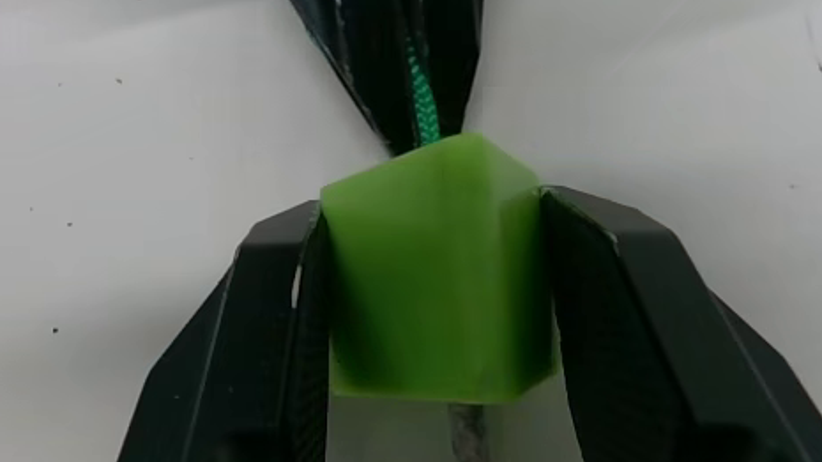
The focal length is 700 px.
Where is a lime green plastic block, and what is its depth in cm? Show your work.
Pixel: (442, 312)
Endpoints: (431, 146), (446, 400)
Size in the image = √((446 − 431)² + (400 − 146)²) = 254 px
Real size ≈ 2.9 cm
Distance = focal length × real size / size in the image = 700 × 2.9 / 254 = 8.0 cm
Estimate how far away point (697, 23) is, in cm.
10.9
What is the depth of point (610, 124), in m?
0.105
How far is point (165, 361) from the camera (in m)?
0.066
